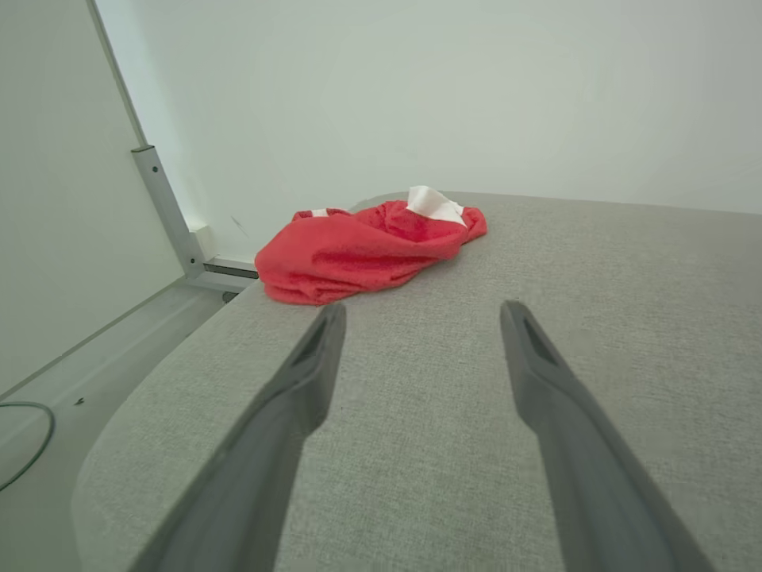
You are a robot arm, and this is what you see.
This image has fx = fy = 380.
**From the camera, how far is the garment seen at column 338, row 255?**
around 12.2 in

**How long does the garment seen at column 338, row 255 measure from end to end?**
around 8.9 in

